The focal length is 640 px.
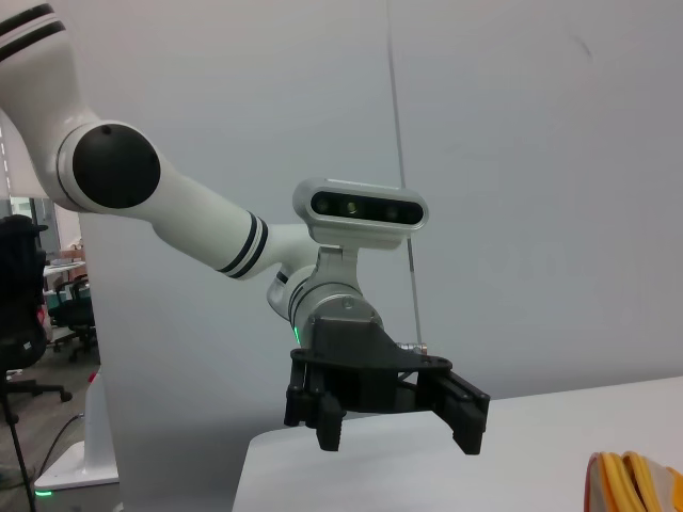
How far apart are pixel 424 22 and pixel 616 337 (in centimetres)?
48.2

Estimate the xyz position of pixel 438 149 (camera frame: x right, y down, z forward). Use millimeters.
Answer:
(117, -141, 845)

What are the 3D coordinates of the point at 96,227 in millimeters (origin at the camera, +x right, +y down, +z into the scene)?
(-316, -37, 817)

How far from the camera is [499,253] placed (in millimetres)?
857

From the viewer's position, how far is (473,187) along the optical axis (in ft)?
2.788

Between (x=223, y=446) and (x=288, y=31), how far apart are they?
0.542m

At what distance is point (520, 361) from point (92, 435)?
167.5 cm

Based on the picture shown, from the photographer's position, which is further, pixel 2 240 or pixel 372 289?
pixel 2 240

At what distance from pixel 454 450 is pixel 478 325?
209 millimetres

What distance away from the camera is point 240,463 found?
85.4 cm

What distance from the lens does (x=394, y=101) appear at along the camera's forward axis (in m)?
0.838

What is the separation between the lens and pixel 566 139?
842mm

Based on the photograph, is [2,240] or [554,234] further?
[2,240]

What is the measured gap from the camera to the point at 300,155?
0.839m

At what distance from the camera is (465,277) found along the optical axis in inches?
33.90

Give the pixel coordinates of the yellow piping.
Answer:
(625, 482)

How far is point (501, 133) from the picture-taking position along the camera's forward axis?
84.2 centimetres
